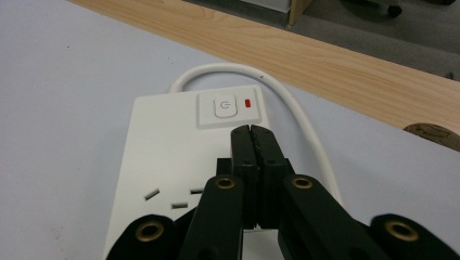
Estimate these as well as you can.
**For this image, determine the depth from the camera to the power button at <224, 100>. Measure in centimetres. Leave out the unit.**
14.6

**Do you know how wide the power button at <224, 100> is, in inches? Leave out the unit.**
0.5

